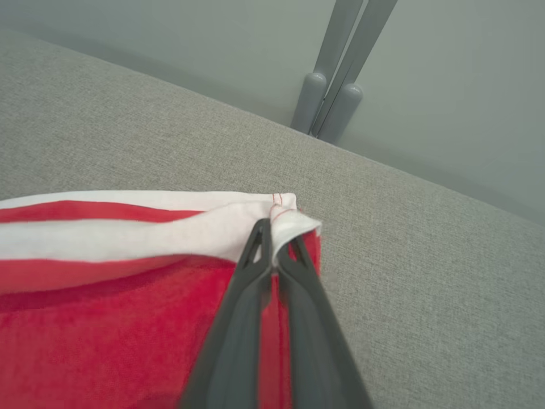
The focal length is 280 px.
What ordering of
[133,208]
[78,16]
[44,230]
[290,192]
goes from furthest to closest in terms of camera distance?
[78,16] > [290,192] > [133,208] > [44,230]

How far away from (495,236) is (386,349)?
158 mm

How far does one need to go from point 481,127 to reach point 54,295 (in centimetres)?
60.2

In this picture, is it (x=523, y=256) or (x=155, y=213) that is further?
(x=523, y=256)

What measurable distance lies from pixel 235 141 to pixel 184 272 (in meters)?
0.125

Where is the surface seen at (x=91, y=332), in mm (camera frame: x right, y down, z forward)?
(-98, 70, 146)

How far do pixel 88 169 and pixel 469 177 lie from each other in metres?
0.652

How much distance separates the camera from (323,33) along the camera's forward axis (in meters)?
0.424

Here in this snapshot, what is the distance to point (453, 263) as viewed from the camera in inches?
9.08

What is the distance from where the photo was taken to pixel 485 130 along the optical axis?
1.555ft

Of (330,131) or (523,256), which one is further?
(330,131)

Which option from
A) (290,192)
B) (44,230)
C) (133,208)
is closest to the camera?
(44,230)

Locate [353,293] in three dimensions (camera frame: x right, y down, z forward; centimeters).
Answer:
(5.8, 6.4, 20.0)

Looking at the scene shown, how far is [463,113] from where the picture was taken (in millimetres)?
463

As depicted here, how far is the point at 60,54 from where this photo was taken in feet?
0.856

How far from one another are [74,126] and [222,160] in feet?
0.403

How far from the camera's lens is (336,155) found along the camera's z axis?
26.7cm

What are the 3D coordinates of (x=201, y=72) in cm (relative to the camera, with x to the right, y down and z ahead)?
(-14.3, -26.8, 55.9)

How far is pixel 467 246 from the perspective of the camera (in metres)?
0.242

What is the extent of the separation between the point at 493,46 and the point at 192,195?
0.440 meters

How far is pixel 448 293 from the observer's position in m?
0.217

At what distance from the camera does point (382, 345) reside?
189mm
